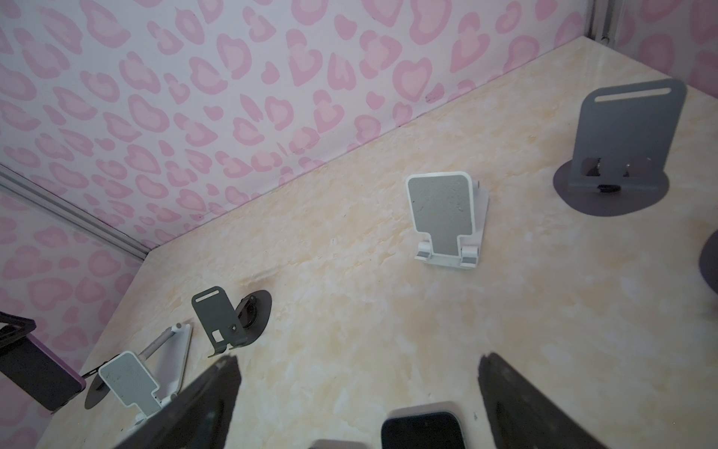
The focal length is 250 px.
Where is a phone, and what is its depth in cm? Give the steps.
Location: (432, 431)
Edge pixels: (381, 430), (460, 430)
Span in the image = 460 - 381 = 79 px
True span: about 6.8 cm
Depth = focal length * true span / span in the image = 250 * 6.8 / 79 = 21.5 cm
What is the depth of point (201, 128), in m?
0.531
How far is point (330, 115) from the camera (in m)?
0.518
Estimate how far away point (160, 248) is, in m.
0.726
